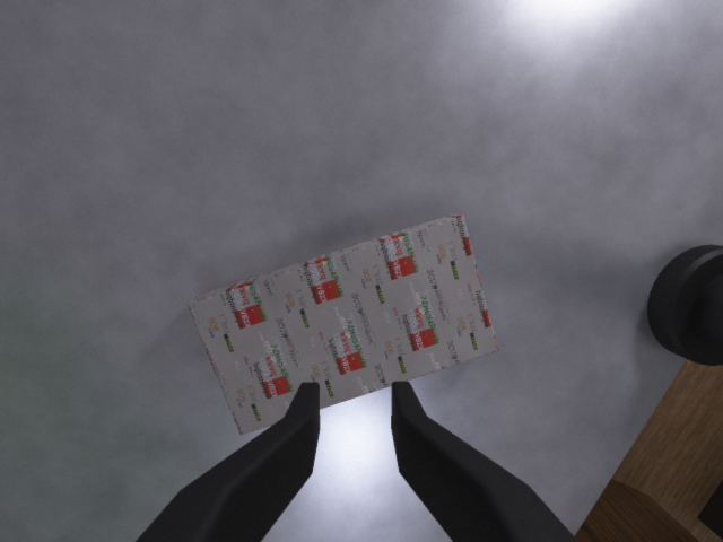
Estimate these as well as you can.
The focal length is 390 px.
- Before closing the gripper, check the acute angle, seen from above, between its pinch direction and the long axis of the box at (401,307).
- 17°
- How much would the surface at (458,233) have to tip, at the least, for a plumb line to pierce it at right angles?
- 0°
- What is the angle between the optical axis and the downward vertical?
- 10°
